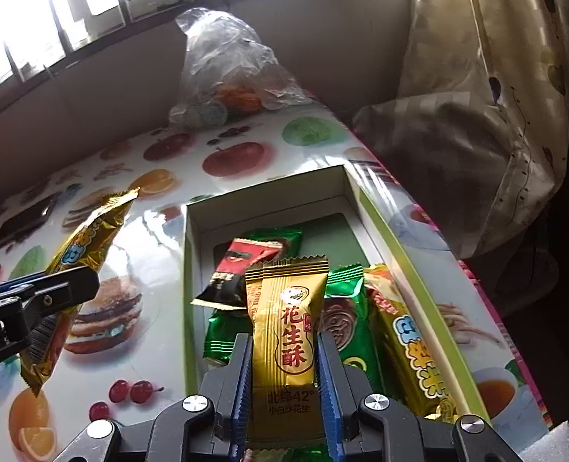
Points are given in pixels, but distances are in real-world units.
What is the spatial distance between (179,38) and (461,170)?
0.566 m

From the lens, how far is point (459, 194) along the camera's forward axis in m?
0.494

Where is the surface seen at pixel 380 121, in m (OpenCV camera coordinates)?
(0.191, -0.221, 0.589)

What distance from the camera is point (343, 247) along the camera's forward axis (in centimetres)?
25.0

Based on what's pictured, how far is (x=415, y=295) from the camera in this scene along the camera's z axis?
0.603ft

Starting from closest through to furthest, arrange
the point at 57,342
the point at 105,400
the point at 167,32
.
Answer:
the point at 57,342
the point at 105,400
the point at 167,32

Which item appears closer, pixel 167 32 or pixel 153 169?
pixel 153 169

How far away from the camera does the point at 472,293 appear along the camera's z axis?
20.0 centimetres

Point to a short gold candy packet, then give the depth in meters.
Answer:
[285,336], 0.112 meters

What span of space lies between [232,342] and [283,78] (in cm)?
39.7

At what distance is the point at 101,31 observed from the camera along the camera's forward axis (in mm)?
467

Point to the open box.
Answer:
[416, 270]

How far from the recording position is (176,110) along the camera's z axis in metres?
0.489

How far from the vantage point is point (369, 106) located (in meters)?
0.623

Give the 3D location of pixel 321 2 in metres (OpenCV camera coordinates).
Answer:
(0.074, -0.456, 0.505)

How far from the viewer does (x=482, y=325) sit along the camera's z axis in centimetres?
17.9

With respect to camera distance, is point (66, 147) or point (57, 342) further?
point (66, 147)

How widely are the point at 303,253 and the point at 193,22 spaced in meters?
0.400

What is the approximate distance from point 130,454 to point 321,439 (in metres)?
0.066
